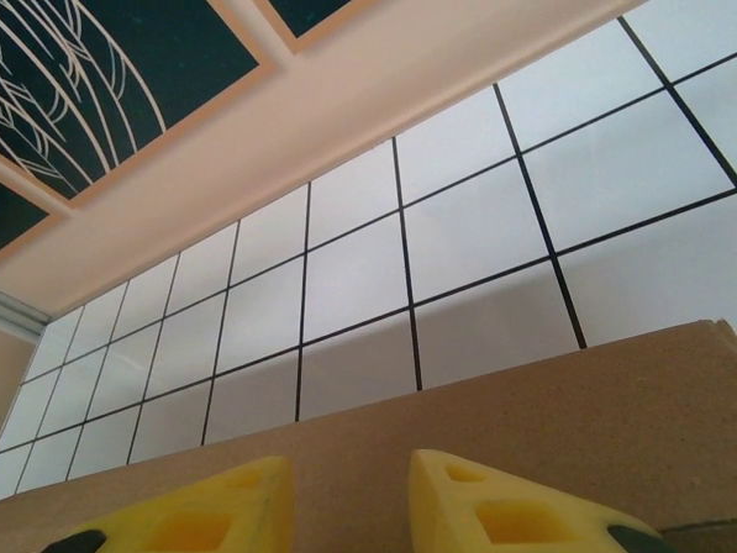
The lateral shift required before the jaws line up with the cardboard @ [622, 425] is 4.6 centimetres to the right.
